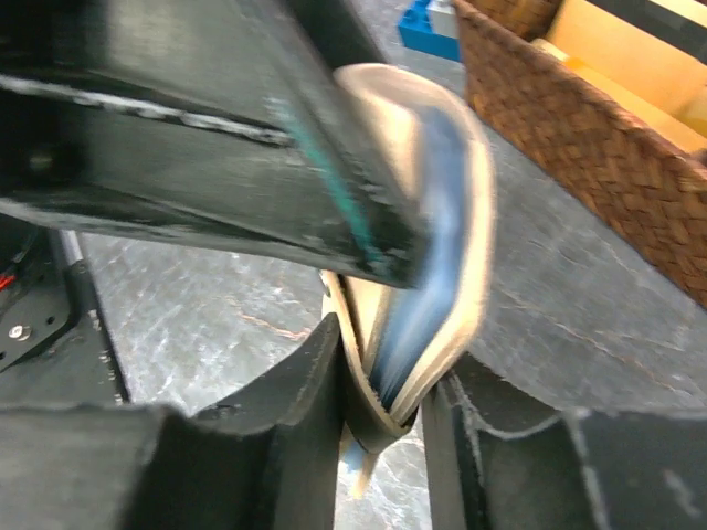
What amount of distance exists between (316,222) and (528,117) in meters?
0.182

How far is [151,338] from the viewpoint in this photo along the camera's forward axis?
0.306 meters

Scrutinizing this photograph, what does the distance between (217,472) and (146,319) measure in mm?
294

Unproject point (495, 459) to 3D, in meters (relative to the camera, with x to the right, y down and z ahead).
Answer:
(0.014, 0.019, 0.046)

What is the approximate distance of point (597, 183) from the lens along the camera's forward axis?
214 mm

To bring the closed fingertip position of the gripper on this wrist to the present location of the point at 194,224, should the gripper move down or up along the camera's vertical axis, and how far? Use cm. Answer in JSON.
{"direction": "up", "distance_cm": 2.5}

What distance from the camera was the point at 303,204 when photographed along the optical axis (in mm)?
91

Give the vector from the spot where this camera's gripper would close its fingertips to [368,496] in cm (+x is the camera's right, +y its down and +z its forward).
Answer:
(-0.2, 9.0, 7.2)

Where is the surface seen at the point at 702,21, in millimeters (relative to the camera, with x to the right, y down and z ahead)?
(163, -114, 211)

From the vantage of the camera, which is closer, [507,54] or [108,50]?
[108,50]

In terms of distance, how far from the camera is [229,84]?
85 millimetres

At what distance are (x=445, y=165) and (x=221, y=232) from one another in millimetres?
45

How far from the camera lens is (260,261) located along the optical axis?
30.1 cm

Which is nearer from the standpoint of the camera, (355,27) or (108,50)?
(108,50)

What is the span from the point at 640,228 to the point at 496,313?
2.99 inches

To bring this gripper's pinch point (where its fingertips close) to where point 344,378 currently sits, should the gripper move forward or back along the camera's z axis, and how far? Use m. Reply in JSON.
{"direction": "back", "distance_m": 0.034}

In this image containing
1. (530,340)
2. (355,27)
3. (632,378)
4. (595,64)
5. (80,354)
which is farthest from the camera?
(80,354)

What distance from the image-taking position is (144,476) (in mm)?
33

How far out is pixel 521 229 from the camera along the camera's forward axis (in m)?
0.248

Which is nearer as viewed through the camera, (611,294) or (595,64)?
(611,294)

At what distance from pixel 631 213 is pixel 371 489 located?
0.172m

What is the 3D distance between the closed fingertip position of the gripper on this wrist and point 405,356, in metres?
0.050

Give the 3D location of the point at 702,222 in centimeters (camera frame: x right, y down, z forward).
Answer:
(12.6, -1.5, 16.3)

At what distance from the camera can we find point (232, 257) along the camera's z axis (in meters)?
0.310

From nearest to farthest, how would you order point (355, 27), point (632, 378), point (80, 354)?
point (355, 27) < point (632, 378) < point (80, 354)

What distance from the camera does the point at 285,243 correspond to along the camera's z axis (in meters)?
0.094

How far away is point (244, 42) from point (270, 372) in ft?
0.199
